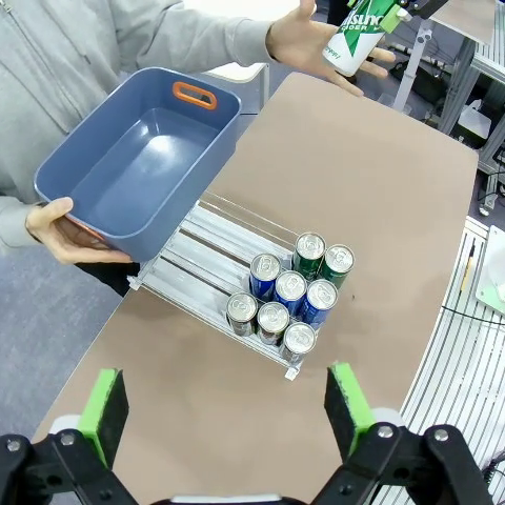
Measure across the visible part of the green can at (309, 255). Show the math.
True size: about 4.6 cm
Endpoints: (294, 252), (321, 259)
Apparent size = sqrt((321 - 294)^2 + (259 - 252)^2) = 28 px
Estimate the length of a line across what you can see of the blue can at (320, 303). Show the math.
True size: about 4.5 cm
Endpoints: (306, 297), (331, 309)
Apparent size = sqrt((331 - 306)^2 + (309 - 297)^2) = 28 px
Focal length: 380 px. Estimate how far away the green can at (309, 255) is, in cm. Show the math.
Distance from the camera = focal length * true size / apparent size = 380 * 4.6 / 28 = 62.4 cm
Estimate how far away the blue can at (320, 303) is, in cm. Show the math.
Distance from the camera = focal length * true size / apparent size = 380 * 4.5 / 28 = 61.1 cm
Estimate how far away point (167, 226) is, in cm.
53.0
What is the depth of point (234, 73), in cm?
103.2
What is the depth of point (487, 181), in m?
1.786
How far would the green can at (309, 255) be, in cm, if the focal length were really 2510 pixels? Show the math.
Distance from the camera = focal length * true size / apparent size = 2510 * 4.6 / 28 = 412.4 cm
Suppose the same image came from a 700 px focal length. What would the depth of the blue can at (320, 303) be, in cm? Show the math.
Distance from the camera = focal length * true size / apparent size = 700 * 4.5 / 28 = 112.5 cm
